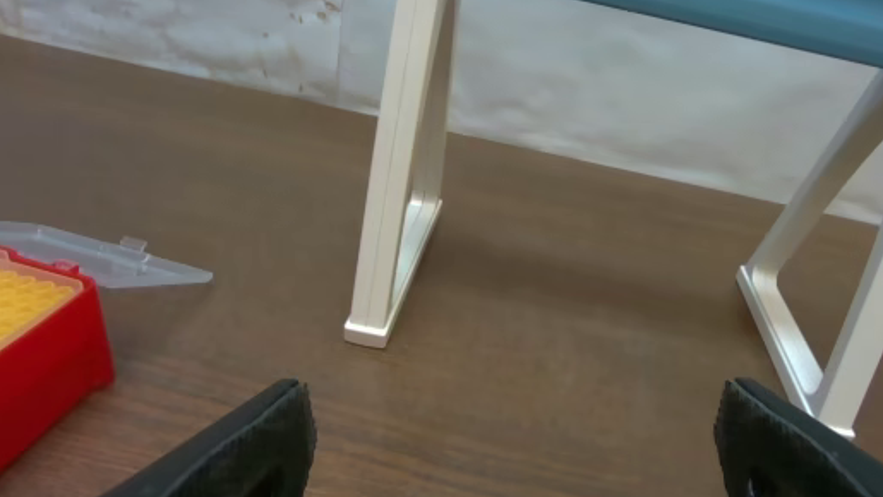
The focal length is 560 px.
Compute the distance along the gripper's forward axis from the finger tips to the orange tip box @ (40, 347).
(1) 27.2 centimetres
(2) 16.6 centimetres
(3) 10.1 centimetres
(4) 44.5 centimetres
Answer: (3) 10.1 centimetres
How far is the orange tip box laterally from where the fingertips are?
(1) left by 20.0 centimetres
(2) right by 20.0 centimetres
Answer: (1) left by 20.0 centimetres
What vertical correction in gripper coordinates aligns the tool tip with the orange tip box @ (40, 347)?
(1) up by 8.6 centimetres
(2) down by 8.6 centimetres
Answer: (2) down by 8.6 centimetres
